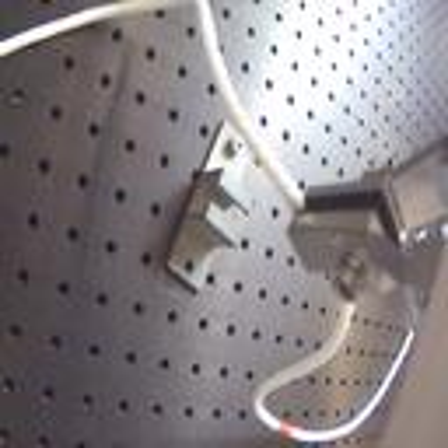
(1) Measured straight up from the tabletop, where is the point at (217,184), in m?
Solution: 0.025
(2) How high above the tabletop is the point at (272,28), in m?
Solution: 0.000
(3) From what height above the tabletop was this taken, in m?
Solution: 0.217
